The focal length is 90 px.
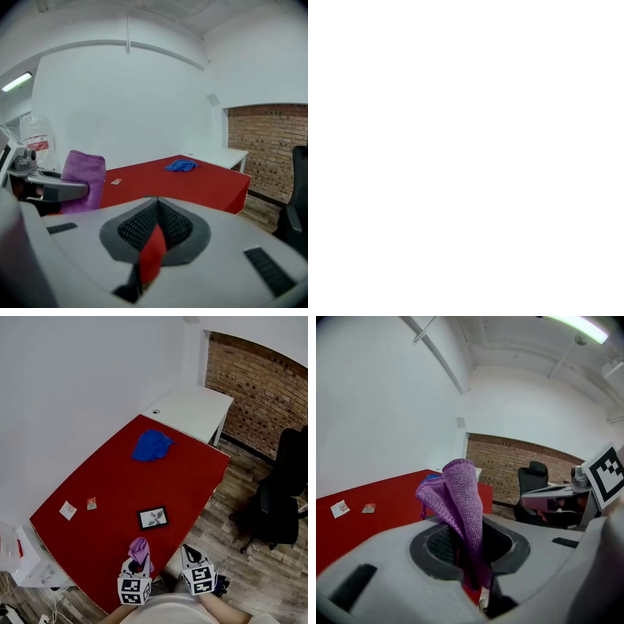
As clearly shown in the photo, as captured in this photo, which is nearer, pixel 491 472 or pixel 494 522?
pixel 494 522

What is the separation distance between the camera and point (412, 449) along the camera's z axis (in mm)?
794

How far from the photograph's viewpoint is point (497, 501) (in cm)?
204.0

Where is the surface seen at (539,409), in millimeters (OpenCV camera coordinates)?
(1442, -1241, 1397)

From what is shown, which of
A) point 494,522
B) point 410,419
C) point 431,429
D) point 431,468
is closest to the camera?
point 494,522

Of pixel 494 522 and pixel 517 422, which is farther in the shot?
pixel 517 422

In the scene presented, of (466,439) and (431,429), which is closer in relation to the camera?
(431,429)

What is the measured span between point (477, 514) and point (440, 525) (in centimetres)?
3.6

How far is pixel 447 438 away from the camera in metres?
1.421

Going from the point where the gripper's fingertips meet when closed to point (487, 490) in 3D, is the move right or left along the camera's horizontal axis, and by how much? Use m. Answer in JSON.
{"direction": "right", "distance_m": 0.157}

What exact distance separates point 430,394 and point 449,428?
2.178 feet

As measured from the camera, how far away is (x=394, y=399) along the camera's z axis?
461mm

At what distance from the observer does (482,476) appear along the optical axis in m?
2.039

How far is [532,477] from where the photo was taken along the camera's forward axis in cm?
116.5

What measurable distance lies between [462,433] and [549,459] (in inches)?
76.21

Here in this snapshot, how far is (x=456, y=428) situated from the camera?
1665 millimetres

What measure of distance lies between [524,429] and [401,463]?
202.2 centimetres

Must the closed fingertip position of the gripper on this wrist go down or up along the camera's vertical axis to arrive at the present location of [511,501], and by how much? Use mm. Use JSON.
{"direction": "down", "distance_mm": 698}

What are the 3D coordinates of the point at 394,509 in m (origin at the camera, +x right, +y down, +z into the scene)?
(-0.353, 0.189, 0.335)

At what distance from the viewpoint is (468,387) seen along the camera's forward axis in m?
1.690

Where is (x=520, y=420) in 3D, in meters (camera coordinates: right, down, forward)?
(1.001, -0.981, 1.538)

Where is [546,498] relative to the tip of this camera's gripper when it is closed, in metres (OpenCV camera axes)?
(0.127, -0.001, 0.015)

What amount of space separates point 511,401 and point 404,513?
231.4cm

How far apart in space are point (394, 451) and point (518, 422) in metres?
2.001

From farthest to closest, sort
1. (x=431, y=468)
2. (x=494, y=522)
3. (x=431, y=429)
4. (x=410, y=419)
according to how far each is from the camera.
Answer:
1. (x=431, y=468)
2. (x=431, y=429)
3. (x=410, y=419)
4. (x=494, y=522)

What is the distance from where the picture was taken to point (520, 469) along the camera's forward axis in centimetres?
117.8

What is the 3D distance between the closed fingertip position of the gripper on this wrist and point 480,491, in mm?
664
